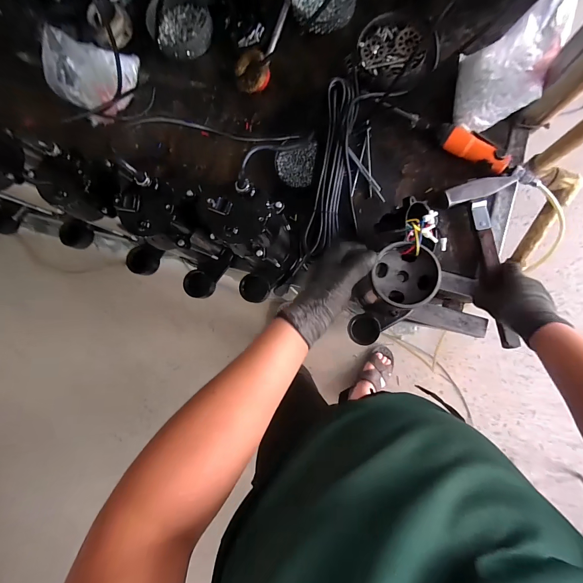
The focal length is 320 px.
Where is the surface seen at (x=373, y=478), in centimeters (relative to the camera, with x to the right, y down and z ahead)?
(6.7, 15.4, 26.2)

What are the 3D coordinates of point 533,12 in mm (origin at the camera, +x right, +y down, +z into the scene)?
(367, -423, 481)

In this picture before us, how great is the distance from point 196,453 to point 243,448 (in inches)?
2.09

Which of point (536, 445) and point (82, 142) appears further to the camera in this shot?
point (536, 445)

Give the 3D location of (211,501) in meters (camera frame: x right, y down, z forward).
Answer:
(-0.074, 0.194, 0.293)

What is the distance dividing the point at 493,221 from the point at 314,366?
37.61 inches

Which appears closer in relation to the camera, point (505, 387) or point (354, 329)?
point (354, 329)

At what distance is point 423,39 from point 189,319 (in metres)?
1.264

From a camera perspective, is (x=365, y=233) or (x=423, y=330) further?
(x=423, y=330)

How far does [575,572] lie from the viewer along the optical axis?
204 mm

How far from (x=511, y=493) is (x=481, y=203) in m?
0.474

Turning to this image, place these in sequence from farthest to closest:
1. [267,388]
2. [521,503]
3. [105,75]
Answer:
1. [105,75]
2. [267,388]
3. [521,503]

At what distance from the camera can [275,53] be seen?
0.650 metres

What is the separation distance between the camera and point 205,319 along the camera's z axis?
1.453m

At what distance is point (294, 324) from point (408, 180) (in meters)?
0.430

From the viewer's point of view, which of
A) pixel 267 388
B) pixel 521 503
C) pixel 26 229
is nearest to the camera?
pixel 521 503

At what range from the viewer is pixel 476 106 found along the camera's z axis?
56.6 cm

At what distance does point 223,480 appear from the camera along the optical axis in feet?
1.003

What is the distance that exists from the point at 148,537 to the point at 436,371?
1319 mm

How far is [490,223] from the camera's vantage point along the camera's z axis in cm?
59.0

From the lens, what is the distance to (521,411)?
129.0 centimetres

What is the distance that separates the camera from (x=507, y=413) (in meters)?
1.303

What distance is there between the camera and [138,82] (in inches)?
27.50
